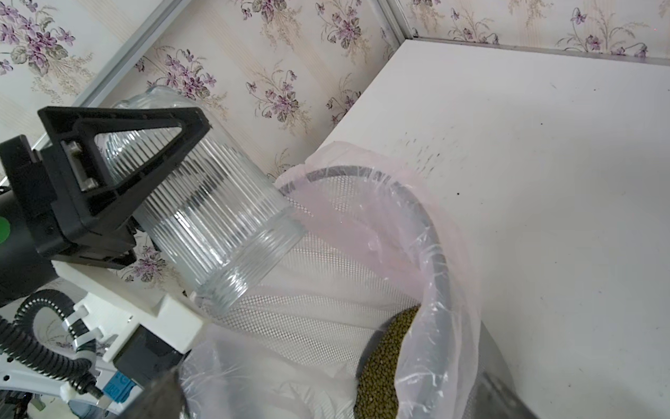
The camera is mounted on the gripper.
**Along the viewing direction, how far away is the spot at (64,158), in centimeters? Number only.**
17.7

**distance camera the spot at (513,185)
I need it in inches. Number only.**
19.9

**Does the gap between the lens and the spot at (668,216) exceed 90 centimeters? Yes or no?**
No.

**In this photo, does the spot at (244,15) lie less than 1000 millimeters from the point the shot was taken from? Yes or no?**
Yes.

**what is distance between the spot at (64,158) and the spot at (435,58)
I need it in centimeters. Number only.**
71.2

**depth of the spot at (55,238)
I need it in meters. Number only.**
0.182

